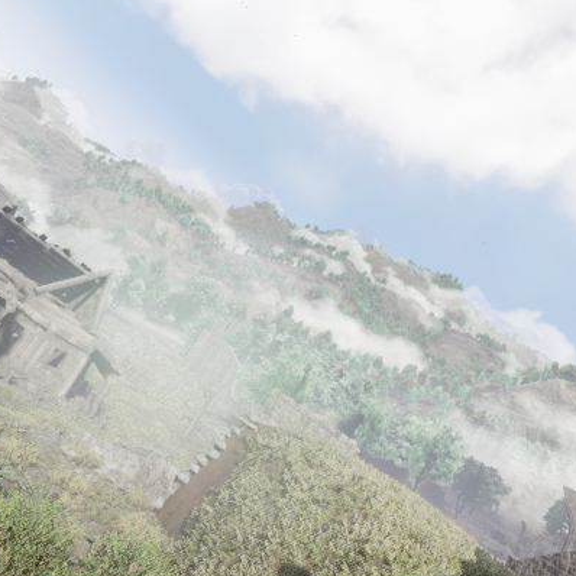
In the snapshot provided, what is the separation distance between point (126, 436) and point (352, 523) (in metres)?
18.7

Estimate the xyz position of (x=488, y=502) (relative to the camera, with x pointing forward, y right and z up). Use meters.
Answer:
(63.05, 24.96, -26.04)

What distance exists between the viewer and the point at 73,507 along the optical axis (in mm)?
9837

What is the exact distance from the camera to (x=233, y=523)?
10175 millimetres

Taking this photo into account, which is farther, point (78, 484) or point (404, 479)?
point (404, 479)

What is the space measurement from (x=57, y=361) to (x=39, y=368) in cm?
284

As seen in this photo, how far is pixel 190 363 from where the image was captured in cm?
6715

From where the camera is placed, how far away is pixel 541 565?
28.7 metres

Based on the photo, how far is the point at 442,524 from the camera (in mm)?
11040

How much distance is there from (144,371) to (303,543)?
3498 cm

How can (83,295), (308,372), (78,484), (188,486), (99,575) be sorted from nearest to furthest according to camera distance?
(99,575)
(78,484)
(188,486)
(83,295)
(308,372)

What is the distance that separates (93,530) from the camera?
9.48 meters

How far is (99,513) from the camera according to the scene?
32.9 ft

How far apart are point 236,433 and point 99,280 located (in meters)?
19.4

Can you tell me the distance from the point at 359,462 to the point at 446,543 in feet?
8.57

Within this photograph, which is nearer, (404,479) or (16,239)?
(16,239)

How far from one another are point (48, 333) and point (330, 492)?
17621 mm

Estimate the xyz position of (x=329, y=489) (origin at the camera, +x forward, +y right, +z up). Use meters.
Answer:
(10.56, 0.86, -4.13)

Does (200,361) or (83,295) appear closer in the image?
(83,295)

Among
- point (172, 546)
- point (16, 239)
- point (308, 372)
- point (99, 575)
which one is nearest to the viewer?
point (99, 575)

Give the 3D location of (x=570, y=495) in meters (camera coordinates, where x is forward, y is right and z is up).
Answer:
(56.99, 31.88, -22.72)

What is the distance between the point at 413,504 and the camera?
37.1ft

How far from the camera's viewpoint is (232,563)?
9458 mm
